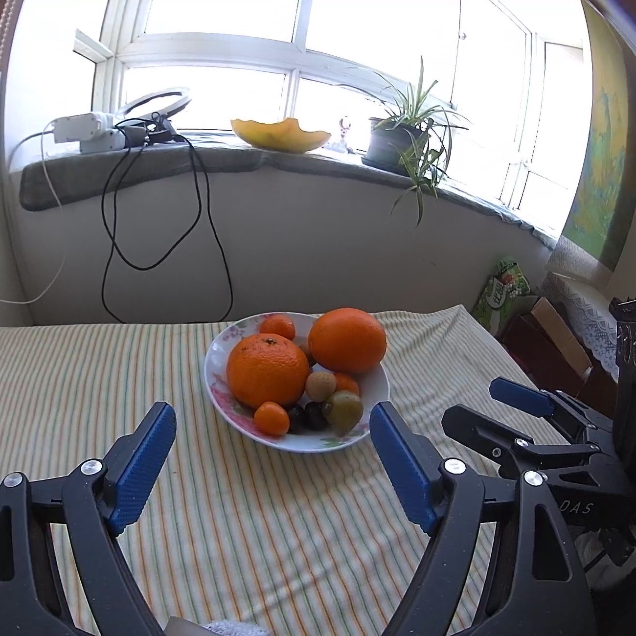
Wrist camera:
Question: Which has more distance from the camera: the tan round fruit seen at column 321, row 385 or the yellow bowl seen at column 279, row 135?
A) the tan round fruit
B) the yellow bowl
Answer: B) the yellow bowl

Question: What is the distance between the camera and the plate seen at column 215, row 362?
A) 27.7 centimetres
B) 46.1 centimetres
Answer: A) 27.7 centimetres

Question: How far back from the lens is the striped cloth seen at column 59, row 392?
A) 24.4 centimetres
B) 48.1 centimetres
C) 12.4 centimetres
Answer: A) 24.4 centimetres

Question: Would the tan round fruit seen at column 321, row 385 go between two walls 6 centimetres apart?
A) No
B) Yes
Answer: B) Yes

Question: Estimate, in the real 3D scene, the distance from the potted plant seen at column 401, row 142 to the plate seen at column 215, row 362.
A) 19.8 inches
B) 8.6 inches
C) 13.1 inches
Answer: A) 19.8 inches

